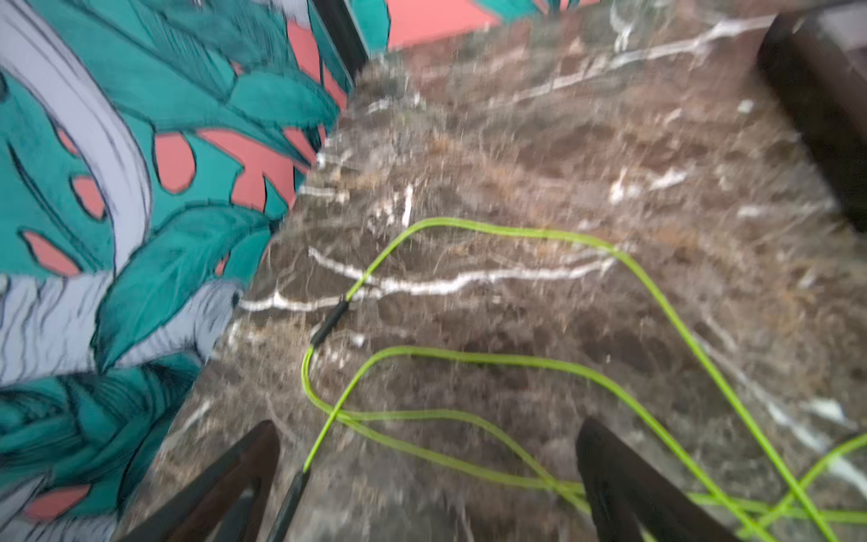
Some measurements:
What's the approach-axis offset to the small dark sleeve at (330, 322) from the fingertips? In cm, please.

The forward offset of the small dark sleeve at (330, 322) from the gripper's fingertips along the tool axis is 11.5 cm.

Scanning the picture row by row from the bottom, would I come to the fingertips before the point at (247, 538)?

No.

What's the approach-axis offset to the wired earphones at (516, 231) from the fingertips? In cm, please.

The forward offset of the wired earphones at (516, 231) from the gripper's fingertips along the tool axis is 13.2 cm.

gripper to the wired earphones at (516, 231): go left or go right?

With respect to the fingers, the wired earphones at (516, 231) are located on the right.

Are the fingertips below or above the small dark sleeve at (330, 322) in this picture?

The fingertips appear below the small dark sleeve at (330, 322) in the picture.

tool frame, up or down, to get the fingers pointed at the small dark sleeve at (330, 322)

In the end effector's frame, pointing straight at the small dark sleeve at (330, 322) requires the gripper to move down.

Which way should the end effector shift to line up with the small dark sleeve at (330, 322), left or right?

Relative to the end effector, the small dark sleeve at (330, 322) falls on the left.

